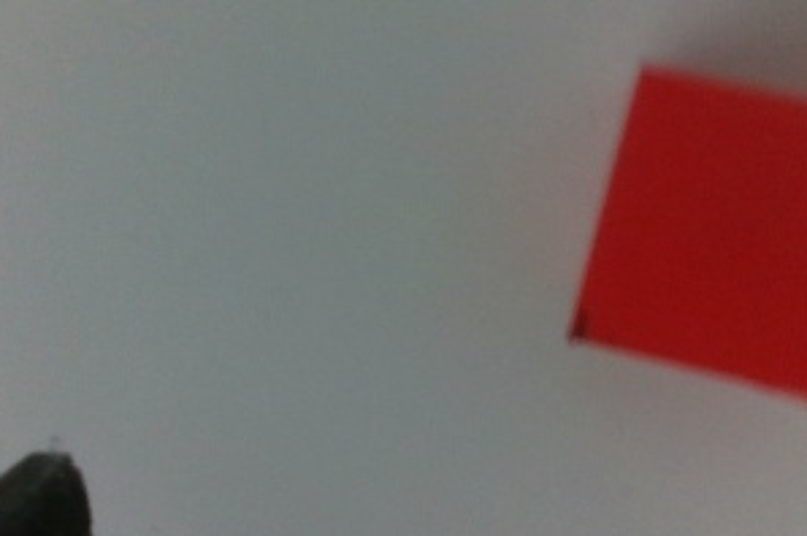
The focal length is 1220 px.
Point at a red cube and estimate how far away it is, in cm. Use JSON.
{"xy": [754, 236], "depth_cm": 19.9}
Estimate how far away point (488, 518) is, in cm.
27.1
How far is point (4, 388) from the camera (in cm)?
28.5
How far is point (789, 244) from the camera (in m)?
0.198
